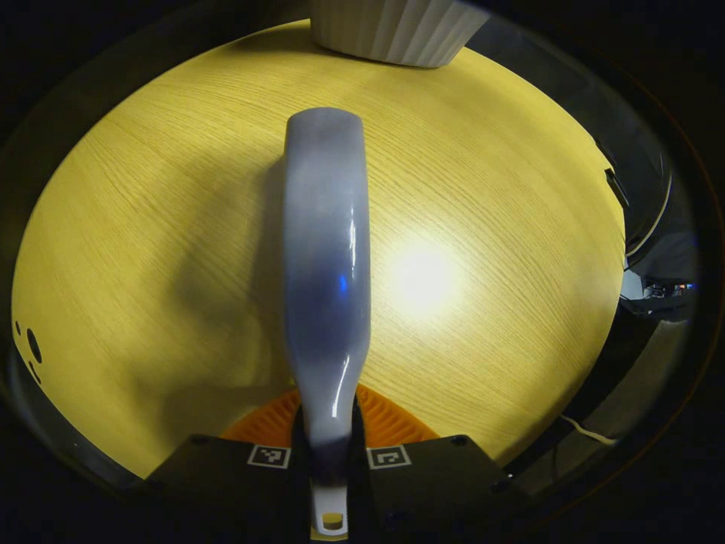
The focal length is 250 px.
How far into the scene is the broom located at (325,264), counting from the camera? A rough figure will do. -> Roughly 86 millimeters.
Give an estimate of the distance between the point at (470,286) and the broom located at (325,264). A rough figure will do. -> It's about 130 millimeters.
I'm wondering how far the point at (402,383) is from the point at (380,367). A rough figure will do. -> roughly 26 millimeters
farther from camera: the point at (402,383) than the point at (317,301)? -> Yes.
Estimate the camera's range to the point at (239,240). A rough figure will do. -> Around 139 millimeters.
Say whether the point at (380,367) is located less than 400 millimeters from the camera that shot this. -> Yes.
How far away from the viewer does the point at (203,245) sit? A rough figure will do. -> Close to 134 millimeters.
